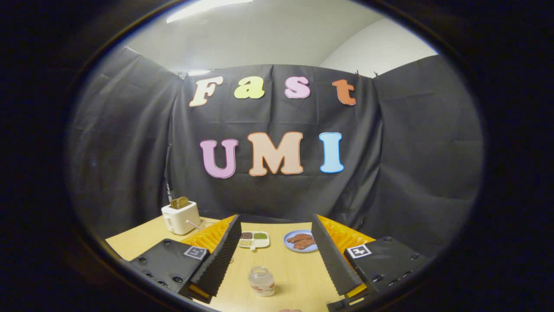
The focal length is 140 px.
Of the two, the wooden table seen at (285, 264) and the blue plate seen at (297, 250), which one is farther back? the blue plate
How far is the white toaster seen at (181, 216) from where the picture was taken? around 51.8 centimeters
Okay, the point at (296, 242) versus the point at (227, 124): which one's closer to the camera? the point at (296, 242)
